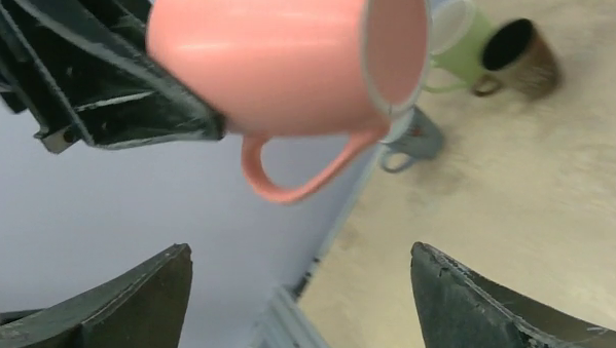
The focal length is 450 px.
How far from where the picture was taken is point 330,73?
154mm

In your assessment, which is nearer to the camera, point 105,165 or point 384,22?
point 384,22

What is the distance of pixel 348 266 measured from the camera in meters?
0.699

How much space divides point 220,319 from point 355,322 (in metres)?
0.277

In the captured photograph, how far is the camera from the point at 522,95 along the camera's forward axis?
56.6 cm

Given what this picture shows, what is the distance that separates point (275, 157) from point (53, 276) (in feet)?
1.250

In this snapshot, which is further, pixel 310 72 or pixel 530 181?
pixel 530 181

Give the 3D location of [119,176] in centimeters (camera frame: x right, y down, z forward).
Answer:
(-27.4, 0.3, 64.4)

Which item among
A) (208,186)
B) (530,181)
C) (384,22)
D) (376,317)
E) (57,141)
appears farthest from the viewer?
(208,186)

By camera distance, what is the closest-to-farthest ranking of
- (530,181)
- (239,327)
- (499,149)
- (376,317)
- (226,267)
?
(530,181), (499,149), (376,317), (226,267), (239,327)

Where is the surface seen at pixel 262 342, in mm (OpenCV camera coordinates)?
(-82, 306, 792)

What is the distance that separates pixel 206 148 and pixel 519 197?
1.440 ft

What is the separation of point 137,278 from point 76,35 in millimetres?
125

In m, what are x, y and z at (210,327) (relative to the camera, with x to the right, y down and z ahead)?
(-0.176, 0.278, 0.786)

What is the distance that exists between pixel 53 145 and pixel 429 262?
0.191m

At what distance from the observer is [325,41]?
0.150m

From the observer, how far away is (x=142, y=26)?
0.202m

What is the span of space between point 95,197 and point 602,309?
2.066 ft

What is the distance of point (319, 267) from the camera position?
2.480 ft

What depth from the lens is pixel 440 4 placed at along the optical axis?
78.3cm

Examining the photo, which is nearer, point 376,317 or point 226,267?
point 376,317

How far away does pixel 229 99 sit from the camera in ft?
0.587

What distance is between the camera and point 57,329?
0.253 ft
